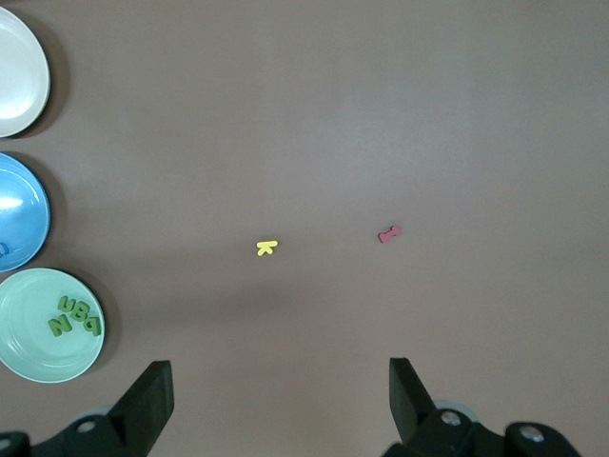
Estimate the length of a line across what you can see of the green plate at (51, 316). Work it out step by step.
True size: about 19.5 cm
Opposite edges: (52, 269), (52, 382)
Apparent size = 382 - 269 = 113 px
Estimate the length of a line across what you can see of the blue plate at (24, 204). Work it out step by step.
True size: about 15.5 cm
Opposite edges: (25, 167), (25, 263)
Apparent size = 263 - 167 = 96 px
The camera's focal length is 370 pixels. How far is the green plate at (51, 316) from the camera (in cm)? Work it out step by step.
Distance from the camera = focal length * true size / apparent size = 370 * 19.5 / 113 = 63.8 cm
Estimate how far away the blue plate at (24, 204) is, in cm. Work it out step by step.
Distance from the camera = focal length * true size / apparent size = 370 * 15.5 / 96 = 59.7 cm
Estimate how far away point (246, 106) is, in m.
0.580
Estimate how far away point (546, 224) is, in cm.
58.7
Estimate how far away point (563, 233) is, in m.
0.588
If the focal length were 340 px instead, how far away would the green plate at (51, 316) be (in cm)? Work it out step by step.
Distance from the camera = focal length * true size / apparent size = 340 * 19.5 / 113 = 58.7 cm
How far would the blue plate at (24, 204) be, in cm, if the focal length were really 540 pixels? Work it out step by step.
Distance from the camera = focal length * true size / apparent size = 540 * 15.5 / 96 = 87.2 cm
